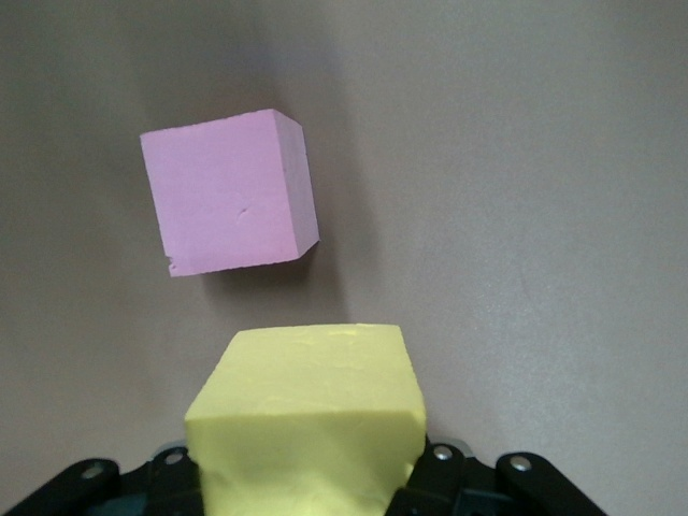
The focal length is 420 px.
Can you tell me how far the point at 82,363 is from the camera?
0.868 ft

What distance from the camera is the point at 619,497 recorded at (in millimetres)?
255

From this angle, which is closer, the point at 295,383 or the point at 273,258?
the point at 295,383

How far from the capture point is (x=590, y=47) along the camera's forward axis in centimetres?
20.6

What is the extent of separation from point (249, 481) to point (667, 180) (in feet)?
0.79

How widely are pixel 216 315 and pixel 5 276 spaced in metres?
0.14

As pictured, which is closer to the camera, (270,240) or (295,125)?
(270,240)

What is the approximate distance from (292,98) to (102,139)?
4.43 inches

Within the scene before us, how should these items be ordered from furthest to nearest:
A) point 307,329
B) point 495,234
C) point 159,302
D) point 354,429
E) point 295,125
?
point 159,302 > point 495,234 > point 295,125 > point 307,329 > point 354,429

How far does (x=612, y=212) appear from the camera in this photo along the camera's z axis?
0.22 metres

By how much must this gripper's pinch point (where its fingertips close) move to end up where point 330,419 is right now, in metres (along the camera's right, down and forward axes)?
(0.007, -0.019, -0.057)

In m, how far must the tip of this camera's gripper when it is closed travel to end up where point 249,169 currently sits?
0.10

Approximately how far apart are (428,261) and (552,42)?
127 mm

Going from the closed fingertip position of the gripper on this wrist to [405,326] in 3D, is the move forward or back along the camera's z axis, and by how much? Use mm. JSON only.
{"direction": "forward", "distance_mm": 79}

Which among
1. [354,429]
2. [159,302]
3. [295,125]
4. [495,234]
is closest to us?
[354,429]

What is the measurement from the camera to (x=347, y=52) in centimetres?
21.5

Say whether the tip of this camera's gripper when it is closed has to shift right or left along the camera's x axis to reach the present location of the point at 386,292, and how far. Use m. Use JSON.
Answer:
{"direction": "right", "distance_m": 0.034}

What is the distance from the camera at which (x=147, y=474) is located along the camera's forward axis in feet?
0.35

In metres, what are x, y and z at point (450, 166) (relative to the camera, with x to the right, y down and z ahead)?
(0.056, -0.050, 0.223)

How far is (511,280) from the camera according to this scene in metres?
0.23

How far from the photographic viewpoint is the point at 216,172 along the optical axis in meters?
0.17

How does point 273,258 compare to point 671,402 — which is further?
point 671,402

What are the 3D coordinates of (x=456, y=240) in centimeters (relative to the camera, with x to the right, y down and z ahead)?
(6.1, -1.1, 23.1)

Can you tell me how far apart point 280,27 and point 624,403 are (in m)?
0.29

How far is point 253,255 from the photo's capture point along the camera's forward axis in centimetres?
17.9

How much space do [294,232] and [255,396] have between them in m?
0.08

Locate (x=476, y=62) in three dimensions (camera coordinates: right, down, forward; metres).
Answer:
(0.067, -0.101, 0.211)
